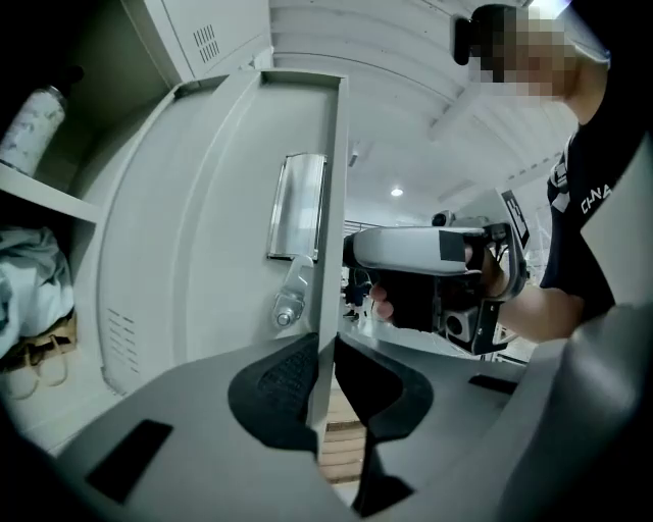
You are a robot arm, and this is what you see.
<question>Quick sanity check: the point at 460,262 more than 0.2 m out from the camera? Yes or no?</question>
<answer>no</answer>
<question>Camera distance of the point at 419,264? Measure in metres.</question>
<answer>0.090 m</answer>
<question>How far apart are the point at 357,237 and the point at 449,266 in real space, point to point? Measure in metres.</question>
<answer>0.069 m</answer>
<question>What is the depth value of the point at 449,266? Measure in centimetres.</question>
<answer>9.1 cm</answer>
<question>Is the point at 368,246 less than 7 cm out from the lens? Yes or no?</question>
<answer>no</answer>
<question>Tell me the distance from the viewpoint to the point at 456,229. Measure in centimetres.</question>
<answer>9.3 cm</answer>
